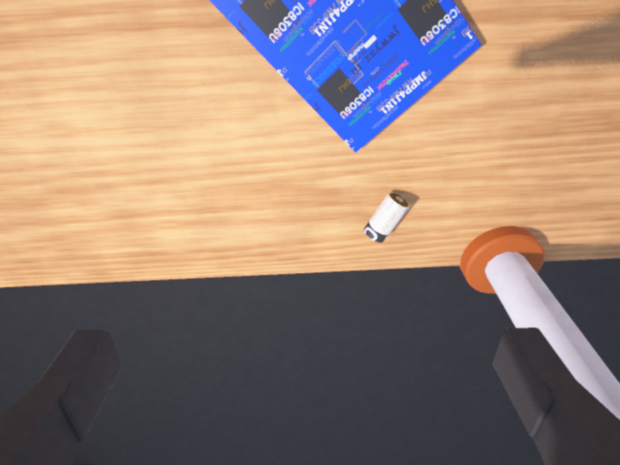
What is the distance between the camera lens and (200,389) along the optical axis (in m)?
2.24

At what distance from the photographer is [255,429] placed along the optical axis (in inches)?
98.72

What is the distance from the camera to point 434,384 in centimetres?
225.2

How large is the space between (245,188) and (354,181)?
114mm

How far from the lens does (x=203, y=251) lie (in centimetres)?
44.7

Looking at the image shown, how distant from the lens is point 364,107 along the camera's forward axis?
34.1 centimetres

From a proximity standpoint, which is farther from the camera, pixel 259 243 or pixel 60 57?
pixel 259 243

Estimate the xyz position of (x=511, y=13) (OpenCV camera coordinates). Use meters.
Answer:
(0.164, -0.179, 0.311)

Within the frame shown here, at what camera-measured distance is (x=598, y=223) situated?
43.5 cm

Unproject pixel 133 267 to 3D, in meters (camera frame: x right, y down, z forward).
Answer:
(-0.212, 0.042, 0.459)

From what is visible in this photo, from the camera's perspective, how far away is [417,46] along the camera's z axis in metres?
0.31

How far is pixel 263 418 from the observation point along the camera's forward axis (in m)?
2.43

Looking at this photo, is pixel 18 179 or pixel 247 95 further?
pixel 18 179

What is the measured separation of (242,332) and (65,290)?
847 mm

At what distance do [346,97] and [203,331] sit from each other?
182.0cm

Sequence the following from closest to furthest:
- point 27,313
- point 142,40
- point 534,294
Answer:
point 142,40, point 534,294, point 27,313

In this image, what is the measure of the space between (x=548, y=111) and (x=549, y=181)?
79 mm
